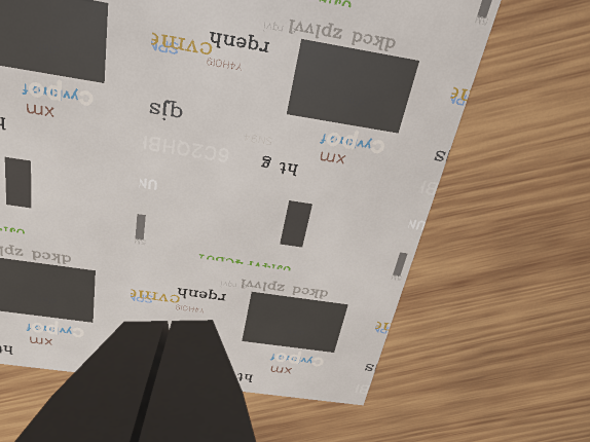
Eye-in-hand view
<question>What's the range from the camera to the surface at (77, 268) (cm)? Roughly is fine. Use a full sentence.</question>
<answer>The depth of the surface at (77, 268) is 26 cm.</answer>
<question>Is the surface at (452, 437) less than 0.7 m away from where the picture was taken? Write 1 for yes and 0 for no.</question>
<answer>1</answer>
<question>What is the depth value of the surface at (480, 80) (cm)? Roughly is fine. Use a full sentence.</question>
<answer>Seen from the camera, the surface at (480, 80) lies at a depth of 23 cm.</answer>
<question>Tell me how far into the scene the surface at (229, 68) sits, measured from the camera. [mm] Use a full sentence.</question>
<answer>The estimated depth of the surface at (229, 68) from the camera is 221 mm.</answer>
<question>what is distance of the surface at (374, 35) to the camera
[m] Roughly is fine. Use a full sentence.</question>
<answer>Measured from the camera, the surface at (374, 35) is 0.22 m away.</answer>
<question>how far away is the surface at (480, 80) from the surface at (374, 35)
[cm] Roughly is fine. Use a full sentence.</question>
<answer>The surface at (374, 35) and the surface at (480, 80) are 4 cm apart.</answer>
